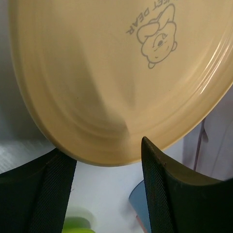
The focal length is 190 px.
How far does the plate at pixel [106, 72] sit from the gripper fingertips, in millimetres? Format: JSON

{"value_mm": 53}

